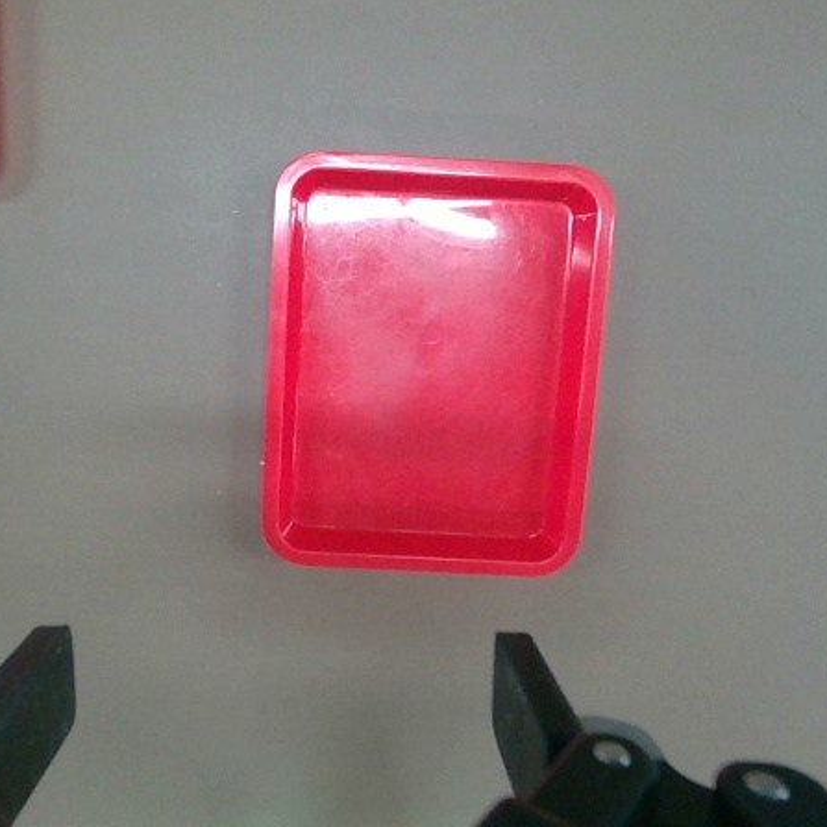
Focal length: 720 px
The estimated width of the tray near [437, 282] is 26 centimetres.
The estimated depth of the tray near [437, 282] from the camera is 59 centimetres.
